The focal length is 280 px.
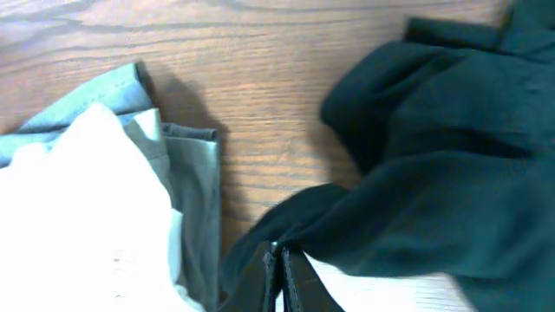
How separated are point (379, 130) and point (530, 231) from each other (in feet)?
0.434

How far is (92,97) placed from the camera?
0.971ft

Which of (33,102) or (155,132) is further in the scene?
(33,102)

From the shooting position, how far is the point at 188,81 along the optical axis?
0.972 feet

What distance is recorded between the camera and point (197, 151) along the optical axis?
24.4 centimetres

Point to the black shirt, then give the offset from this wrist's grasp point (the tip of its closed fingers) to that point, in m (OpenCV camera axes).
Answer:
[434,174], offset (0.122, -0.019, 0.124)

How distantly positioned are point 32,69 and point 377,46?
1.368 feet

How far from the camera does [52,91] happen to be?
343 mm

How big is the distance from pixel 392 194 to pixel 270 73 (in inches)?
6.21

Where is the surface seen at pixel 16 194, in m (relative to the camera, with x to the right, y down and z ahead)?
(-0.180, 0.026, 0.191)

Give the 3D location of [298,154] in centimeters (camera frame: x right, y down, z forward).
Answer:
(1.8, -0.2, 25.8)

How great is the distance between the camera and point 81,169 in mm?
193

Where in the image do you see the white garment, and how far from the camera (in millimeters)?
(79, 217), 188 millimeters

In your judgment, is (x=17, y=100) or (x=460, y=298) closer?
(x=460, y=298)

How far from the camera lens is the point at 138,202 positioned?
188 mm

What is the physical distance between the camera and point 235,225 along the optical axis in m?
0.265

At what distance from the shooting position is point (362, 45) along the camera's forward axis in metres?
0.256

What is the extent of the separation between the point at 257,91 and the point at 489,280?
250mm

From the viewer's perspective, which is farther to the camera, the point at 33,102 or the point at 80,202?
the point at 33,102
